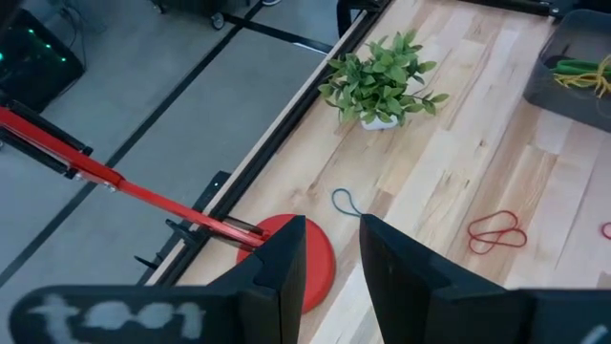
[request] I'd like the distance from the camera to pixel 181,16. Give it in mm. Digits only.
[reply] 2390
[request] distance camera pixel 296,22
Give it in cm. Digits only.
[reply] 209.3
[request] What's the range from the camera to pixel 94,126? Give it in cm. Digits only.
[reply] 201.5
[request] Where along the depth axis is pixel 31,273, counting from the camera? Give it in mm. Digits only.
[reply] 1598
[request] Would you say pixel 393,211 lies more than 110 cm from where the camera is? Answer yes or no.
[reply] no
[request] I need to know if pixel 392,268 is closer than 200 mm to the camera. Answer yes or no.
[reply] yes
